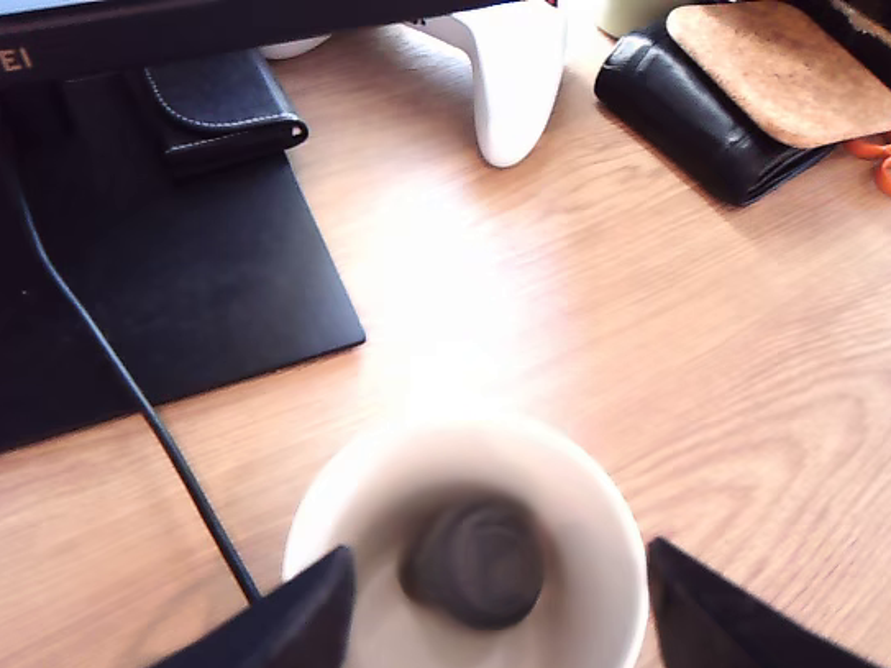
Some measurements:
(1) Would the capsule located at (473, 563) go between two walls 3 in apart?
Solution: yes
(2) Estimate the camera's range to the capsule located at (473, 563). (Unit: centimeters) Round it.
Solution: 21
